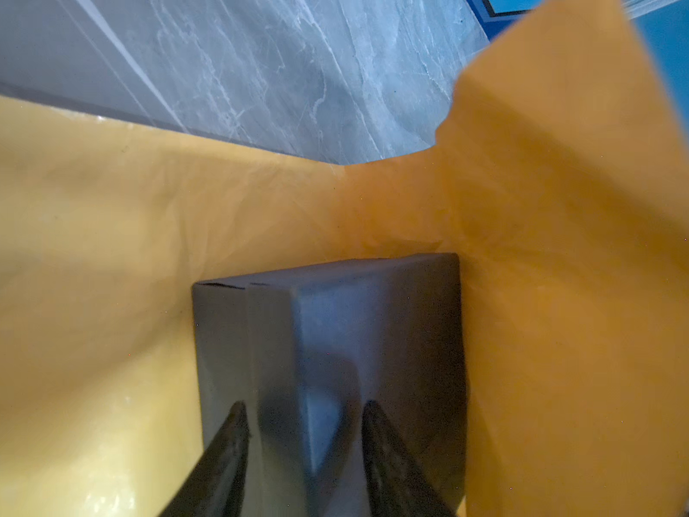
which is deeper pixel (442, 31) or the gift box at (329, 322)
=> pixel (442, 31)
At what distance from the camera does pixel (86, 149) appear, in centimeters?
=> 9.6
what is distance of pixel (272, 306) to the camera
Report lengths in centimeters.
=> 8.6
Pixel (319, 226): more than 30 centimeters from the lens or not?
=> No
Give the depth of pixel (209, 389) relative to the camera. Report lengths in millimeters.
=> 121
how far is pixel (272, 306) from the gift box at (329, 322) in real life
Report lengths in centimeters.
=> 1.8
